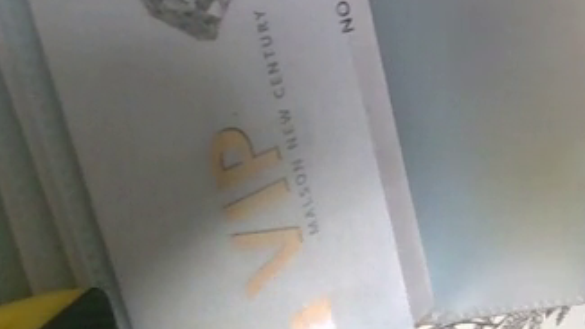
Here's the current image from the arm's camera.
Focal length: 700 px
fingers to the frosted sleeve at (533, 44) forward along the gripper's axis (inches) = 1.6
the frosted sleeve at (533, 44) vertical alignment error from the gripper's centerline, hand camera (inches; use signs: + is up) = +0.9
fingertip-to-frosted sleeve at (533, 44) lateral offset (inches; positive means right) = +0.9
